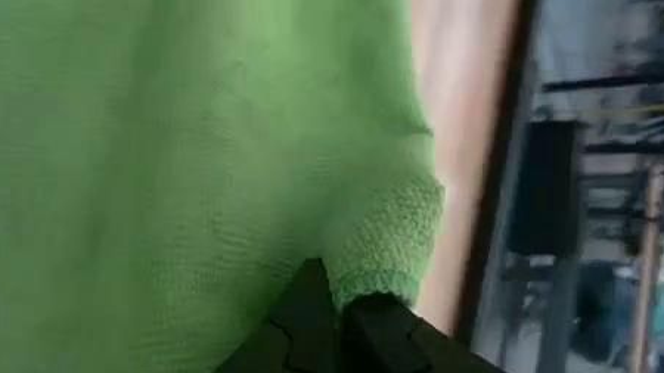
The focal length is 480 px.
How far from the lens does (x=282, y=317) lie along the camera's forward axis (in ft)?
0.244

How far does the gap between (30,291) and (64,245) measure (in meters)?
0.015

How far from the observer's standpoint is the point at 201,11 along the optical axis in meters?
0.152

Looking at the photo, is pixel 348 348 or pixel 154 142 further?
pixel 154 142

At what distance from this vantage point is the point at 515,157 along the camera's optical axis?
411mm

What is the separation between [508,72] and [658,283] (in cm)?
260.6

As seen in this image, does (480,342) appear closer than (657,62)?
Yes

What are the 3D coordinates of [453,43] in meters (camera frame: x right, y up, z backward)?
(0.084, 0.099, -0.342)

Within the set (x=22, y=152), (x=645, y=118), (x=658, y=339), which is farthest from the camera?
(x=645, y=118)

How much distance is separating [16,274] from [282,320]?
8.9 centimetres

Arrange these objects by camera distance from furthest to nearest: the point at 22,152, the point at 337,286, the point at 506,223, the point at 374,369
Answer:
the point at 506,223 > the point at 22,152 > the point at 337,286 > the point at 374,369

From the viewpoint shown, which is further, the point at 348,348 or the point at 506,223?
the point at 506,223

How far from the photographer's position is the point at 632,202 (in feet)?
8.686

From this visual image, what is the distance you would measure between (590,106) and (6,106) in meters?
3.177

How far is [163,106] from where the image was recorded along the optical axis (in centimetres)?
14.4

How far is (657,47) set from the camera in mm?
2966

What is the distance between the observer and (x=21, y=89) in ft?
0.392

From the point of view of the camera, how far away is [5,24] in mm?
116

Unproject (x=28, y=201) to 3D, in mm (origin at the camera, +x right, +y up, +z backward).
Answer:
(-82, -4, -122)

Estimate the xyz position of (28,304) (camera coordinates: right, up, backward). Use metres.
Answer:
(-0.082, -0.032, -0.122)

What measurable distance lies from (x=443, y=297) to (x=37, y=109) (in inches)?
11.93

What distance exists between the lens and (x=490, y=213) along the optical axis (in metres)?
0.395
